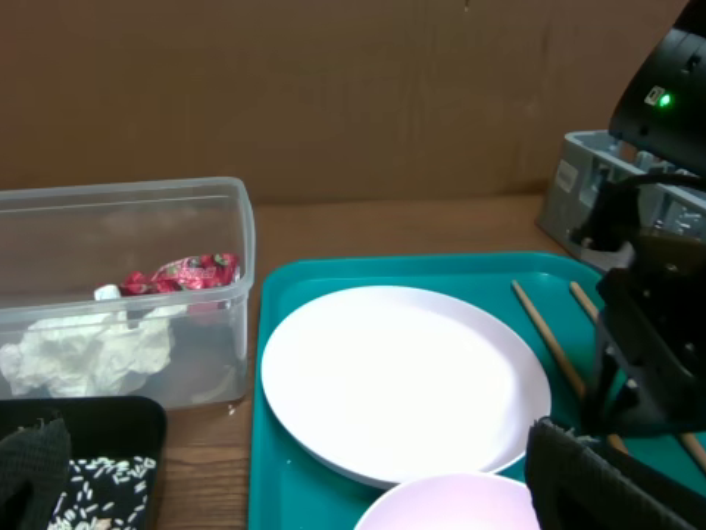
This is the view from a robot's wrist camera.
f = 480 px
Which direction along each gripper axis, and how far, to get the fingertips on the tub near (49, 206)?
left: 21.5 centimetres / down: 6.0 centimetres / forward: 31.6 centimetres
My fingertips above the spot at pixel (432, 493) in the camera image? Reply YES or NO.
YES
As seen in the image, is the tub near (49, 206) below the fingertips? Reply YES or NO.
NO
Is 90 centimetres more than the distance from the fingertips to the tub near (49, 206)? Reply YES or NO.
YES
